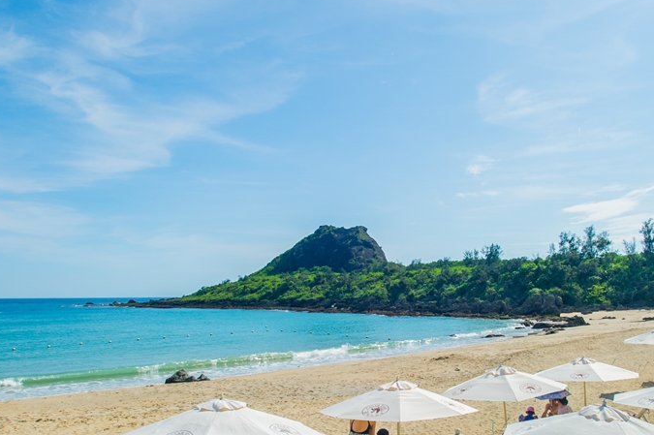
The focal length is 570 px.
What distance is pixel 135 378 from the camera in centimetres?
2751

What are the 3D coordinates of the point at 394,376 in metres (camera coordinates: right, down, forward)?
(2.88, 6.75, 22.94)

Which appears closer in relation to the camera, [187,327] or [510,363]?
[510,363]

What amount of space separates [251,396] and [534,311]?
58.2 meters

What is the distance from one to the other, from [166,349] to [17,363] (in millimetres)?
9692

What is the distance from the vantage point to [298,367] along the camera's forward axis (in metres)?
29.5

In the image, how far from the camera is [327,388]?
20.8m

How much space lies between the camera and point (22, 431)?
1433cm

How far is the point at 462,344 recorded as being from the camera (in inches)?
1553

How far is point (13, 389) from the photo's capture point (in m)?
24.7

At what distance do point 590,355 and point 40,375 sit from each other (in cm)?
2709

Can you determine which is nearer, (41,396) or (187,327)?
(41,396)

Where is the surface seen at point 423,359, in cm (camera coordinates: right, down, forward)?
(520, 769, 2906)

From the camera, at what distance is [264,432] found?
635 centimetres

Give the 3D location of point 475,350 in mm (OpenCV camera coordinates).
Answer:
(8937, 8082, 32583)

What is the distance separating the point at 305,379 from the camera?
2379cm

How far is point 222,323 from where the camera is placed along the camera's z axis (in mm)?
71114

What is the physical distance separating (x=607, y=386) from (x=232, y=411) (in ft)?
48.9

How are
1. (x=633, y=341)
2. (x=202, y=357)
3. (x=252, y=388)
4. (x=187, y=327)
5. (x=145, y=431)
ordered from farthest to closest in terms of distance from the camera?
(x=187, y=327) → (x=202, y=357) → (x=252, y=388) → (x=633, y=341) → (x=145, y=431)

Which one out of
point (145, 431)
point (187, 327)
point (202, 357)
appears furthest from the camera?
point (187, 327)

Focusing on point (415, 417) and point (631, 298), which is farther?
point (631, 298)

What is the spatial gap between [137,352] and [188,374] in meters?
15.0

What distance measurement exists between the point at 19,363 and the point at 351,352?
64.0 feet
